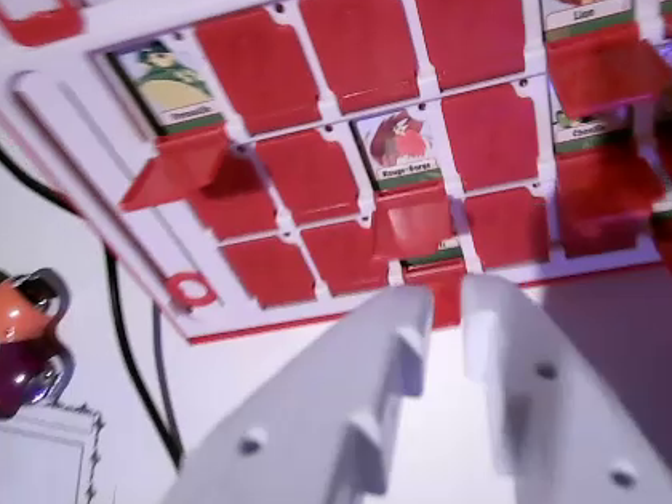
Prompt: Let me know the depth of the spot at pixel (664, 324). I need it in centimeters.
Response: The camera is 20.3 centimeters from the spot at pixel (664, 324).

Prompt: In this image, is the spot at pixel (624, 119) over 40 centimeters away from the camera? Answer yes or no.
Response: No.

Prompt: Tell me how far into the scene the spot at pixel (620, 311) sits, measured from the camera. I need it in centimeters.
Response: 20.8 centimeters.

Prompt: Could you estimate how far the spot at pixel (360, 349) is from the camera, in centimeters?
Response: It's 8.2 centimeters away.

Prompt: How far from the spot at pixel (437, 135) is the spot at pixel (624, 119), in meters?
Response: It comes to 0.059 meters.

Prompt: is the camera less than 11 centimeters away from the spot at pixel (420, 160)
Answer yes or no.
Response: No.

